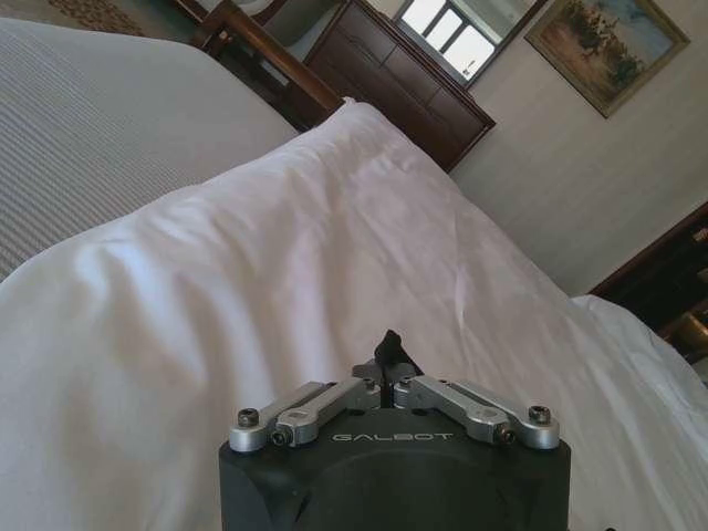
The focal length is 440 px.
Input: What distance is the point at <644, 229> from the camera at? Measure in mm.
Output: ~3173 mm.
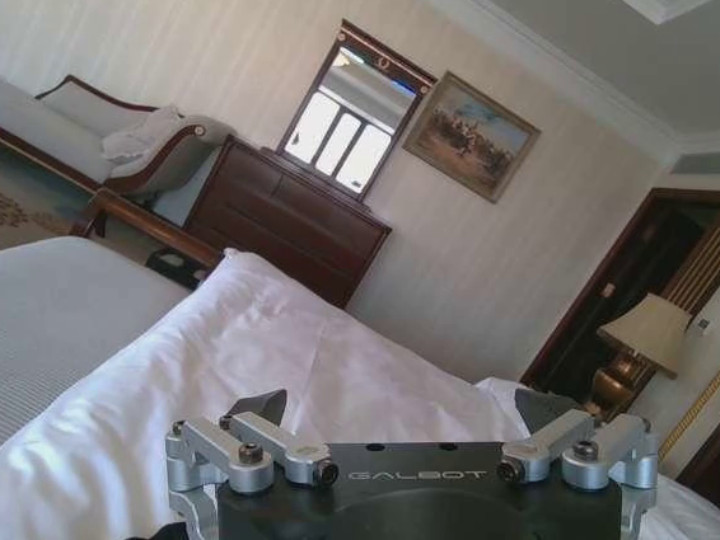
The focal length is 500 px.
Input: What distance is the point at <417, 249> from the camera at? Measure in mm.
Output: ~3664 mm.
